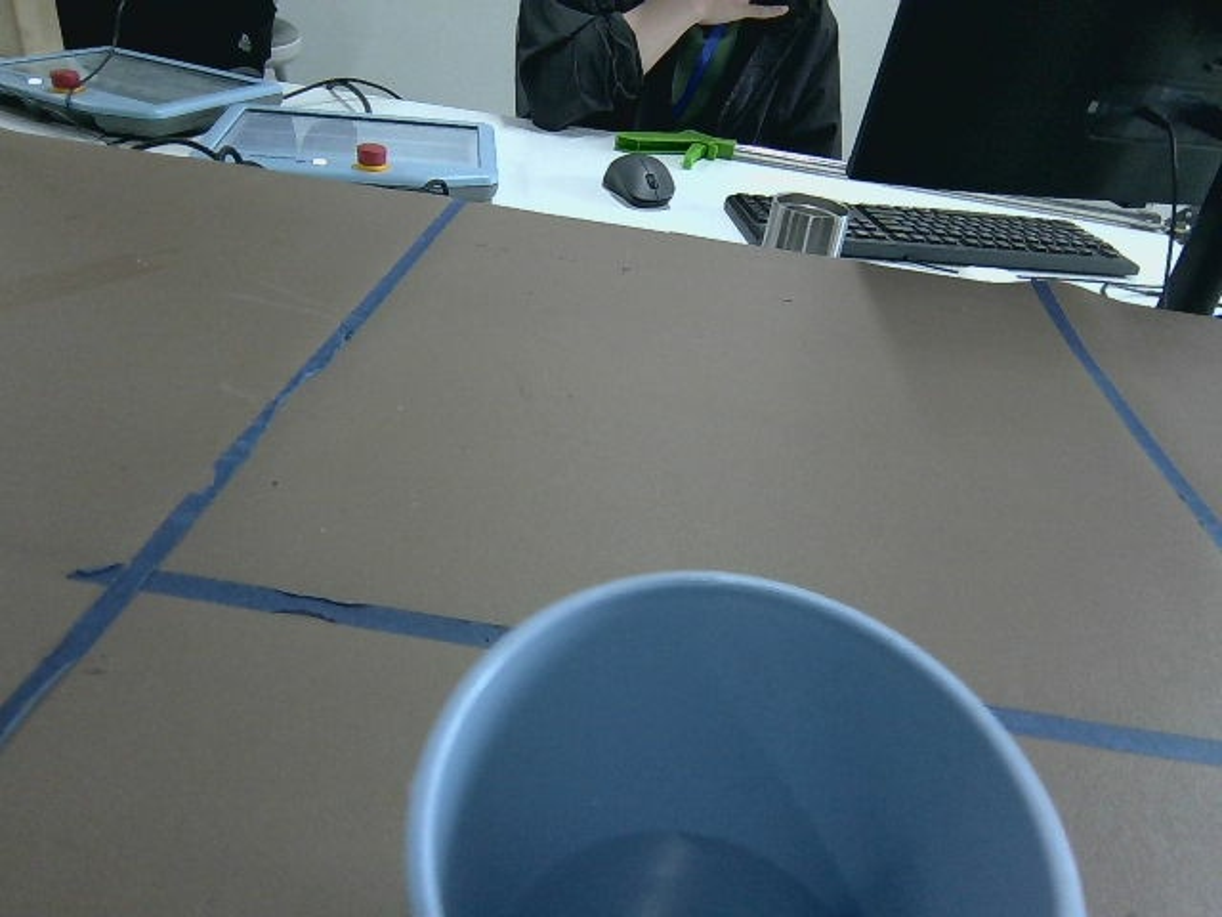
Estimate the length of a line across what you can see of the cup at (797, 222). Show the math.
Actual size ~ 5.4 cm
Opposite edges: (769, 218), (845, 229)
Size in the image = sqrt((845 - 769)**2 + (229 - 218)**2) = 77 px
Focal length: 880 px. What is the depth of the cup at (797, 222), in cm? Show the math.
Distance from the camera = focal length * actual size / size in the image = 880 * 5.4 / 77 = 61.7 cm
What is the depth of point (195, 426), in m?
0.350
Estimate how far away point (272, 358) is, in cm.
40.2
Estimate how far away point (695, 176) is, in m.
1.105
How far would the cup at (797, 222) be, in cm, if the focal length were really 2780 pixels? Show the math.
Distance from the camera = focal length * actual size / size in the image = 2780 * 5.4 / 77 = 195.0 cm
